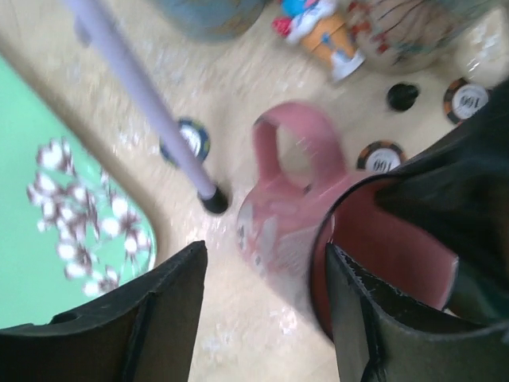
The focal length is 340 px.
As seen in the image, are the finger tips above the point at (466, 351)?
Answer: Yes
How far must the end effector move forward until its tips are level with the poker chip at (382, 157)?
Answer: ~11.9 cm
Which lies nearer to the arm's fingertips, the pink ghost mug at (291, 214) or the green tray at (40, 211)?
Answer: The pink ghost mug
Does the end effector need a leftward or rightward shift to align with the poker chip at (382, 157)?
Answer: Right
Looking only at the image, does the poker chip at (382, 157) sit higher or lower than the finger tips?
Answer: Higher
